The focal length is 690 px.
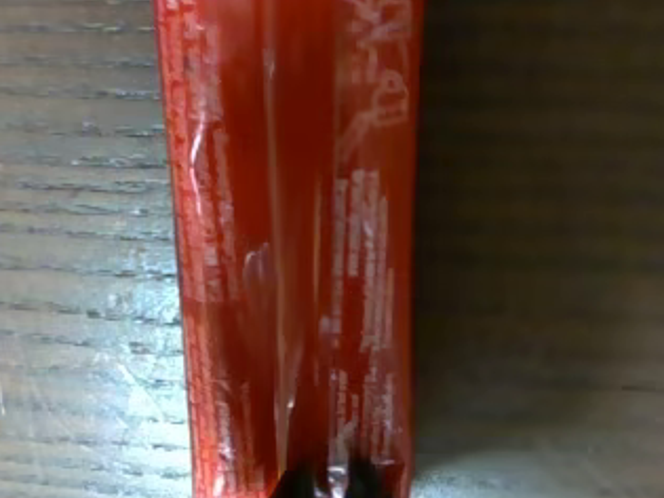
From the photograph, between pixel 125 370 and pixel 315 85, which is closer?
pixel 315 85

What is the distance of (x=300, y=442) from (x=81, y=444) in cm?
3.7

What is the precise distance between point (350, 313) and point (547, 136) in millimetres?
31

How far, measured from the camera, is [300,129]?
0.073 metres

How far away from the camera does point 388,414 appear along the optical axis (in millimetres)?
84

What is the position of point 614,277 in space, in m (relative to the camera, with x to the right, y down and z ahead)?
(0.034, 0.004, 0.084)

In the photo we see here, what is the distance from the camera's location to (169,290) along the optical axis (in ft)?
0.299

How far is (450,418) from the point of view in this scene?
9.2 cm

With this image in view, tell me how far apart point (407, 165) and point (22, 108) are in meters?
0.049

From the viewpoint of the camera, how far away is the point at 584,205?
0.082 metres

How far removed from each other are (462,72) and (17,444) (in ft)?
0.272

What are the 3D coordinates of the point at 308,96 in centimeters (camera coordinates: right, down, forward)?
(-0.2, -1.6, 7.2)

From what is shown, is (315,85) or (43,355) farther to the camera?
(43,355)

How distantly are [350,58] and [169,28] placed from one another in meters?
0.019

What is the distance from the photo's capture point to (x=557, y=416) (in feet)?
0.297

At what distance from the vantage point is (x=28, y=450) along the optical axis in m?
0.101

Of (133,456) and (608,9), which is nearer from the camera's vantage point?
(608,9)

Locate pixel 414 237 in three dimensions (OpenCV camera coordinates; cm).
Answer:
(1.0, -0.1, 8.5)

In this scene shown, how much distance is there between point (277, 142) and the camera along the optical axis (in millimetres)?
74

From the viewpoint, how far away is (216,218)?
3.00 inches
